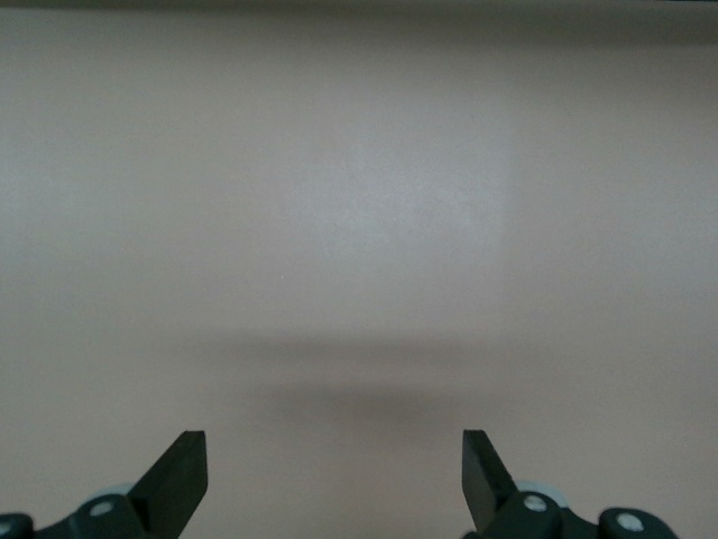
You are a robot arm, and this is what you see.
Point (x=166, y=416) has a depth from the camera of 557 mm.
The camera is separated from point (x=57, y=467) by 563 mm.
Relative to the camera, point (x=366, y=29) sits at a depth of 532 mm.
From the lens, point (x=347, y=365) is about 547 mm away.
